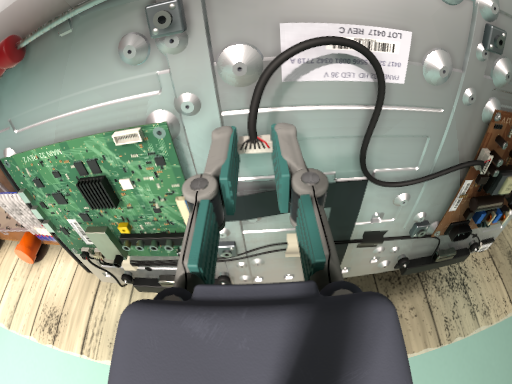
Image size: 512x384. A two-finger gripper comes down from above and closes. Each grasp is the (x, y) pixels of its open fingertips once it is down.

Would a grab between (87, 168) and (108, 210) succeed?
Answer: Yes

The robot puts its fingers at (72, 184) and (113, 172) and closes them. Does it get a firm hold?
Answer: Yes

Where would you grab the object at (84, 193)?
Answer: [[72, 196], [130, 185]]

